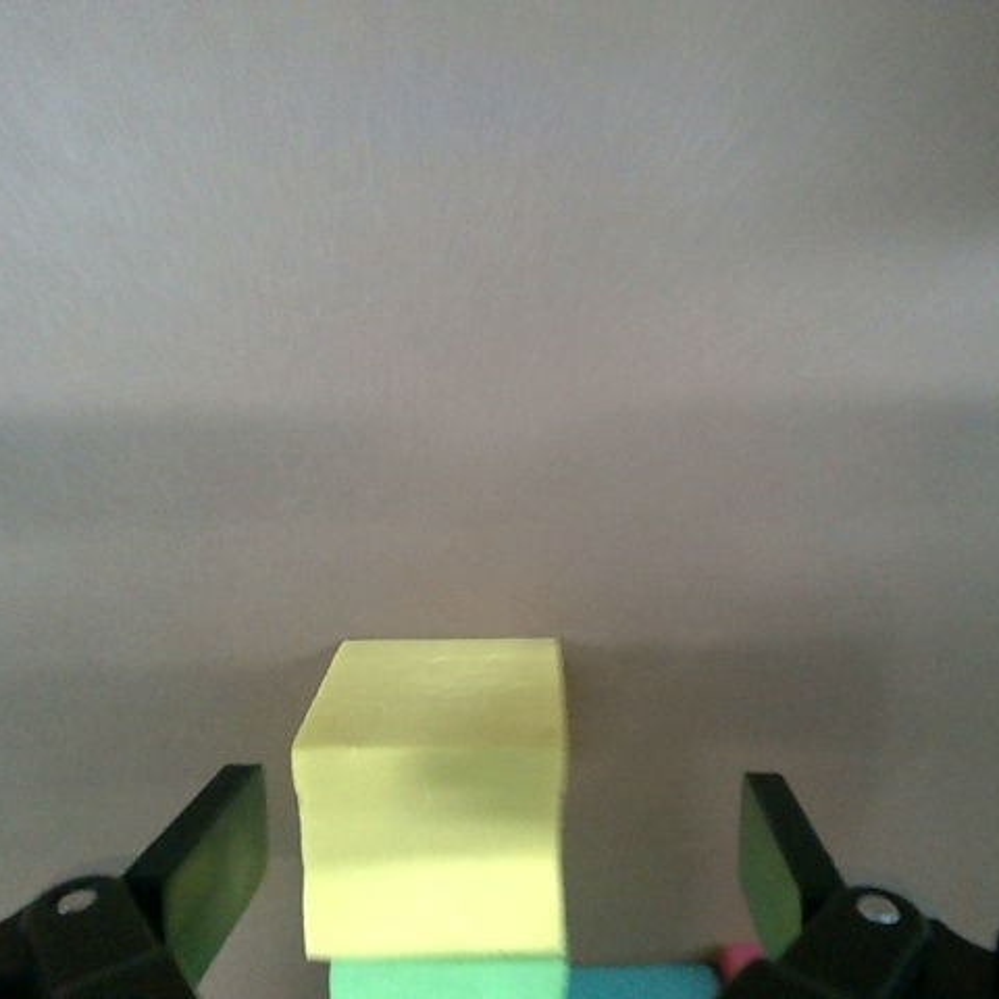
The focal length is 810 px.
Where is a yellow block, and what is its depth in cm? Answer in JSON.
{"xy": [431, 744], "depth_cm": 18.3}
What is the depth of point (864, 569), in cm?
23.6
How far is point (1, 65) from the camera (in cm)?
19.1
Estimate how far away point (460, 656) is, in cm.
22.6
